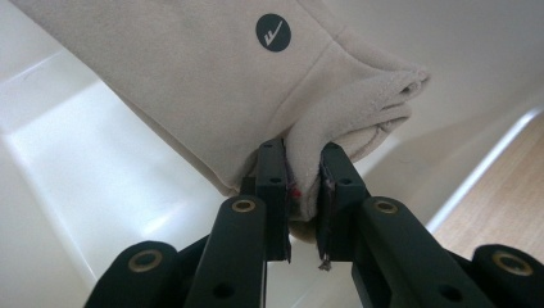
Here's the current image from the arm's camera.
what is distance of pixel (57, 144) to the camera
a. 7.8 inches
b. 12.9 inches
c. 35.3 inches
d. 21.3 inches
a.

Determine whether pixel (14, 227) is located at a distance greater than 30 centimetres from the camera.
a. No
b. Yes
a.

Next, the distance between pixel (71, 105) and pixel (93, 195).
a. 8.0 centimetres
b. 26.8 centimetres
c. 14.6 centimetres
a.

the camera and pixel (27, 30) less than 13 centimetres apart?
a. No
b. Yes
a.

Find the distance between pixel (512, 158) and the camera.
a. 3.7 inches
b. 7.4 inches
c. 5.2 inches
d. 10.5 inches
b.

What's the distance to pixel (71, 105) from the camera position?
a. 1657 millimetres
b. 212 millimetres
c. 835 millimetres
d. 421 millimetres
b.

